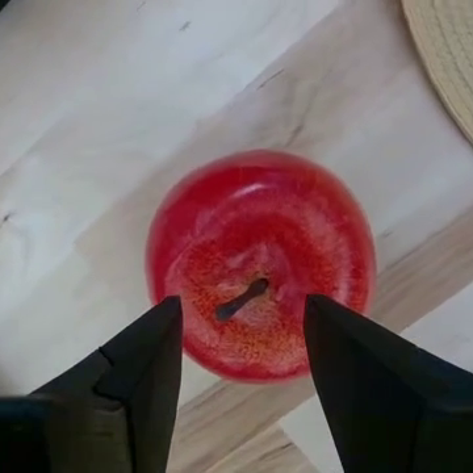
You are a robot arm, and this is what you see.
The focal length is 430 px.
What depth does the camera see the stem at pixel x=238, y=301 at, in cm? Return JSON.
Answer: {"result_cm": 13}
What depth does the camera see the apple at pixel x=259, y=250 at, in cm? Return JSON.
Answer: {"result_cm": 13}
Find the gripper-frame vertical offset from the pointing axis to the apple at pixel x=259, y=250. In cm, please. Return JSON. Use signs: + is down.
Answer: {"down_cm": -1}
